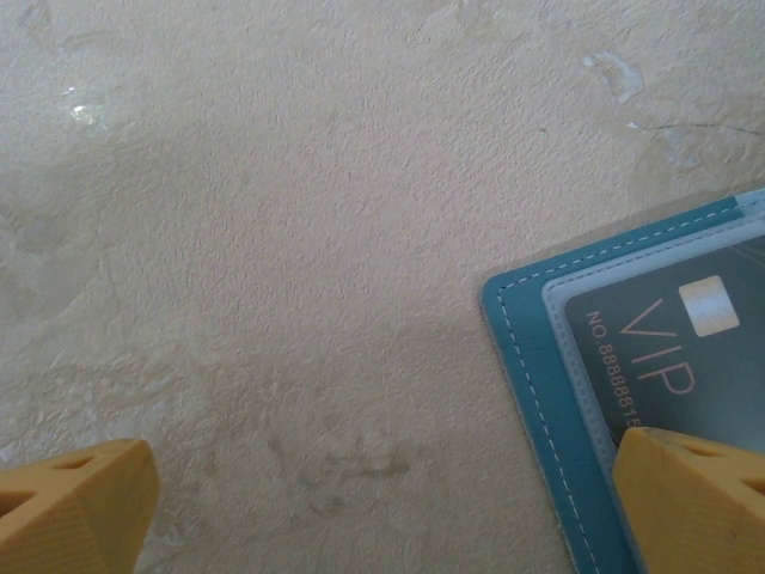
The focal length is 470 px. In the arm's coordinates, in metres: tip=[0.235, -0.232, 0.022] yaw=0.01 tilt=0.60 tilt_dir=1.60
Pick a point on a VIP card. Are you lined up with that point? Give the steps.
VIP card: pixel (669, 347)
Going straight down, the gripper lands at: (382, 445)
Gap right in the picture ~ 0.058 m
Gap up in the picture ~ 0.021 m
Picture right, in the arm's axes = (cos(yaw), sin(yaw)) = (cos(0.01), sin(0.01)) = (1.000, 0.010)
Picture up, in the arm's axes = (-sin(yaw), cos(yaw)) = (-0.010, 1.000)
Move = gap right * picture right + gap up * picture up = 0.058 * (1.000, 0.010) + 0.021 * (-0.010, 1.000) = (0.058, 0.022) m
Goal = tip + move = (0.235, -0.232) + (0.058, 0.022) = (0.293, -0.210) m
Distance to move = sqrt(0.058**2 + 0.022**2) = 0.062 m
Lined up (within 0.02 m)? 0.062 >= 0.02, so no
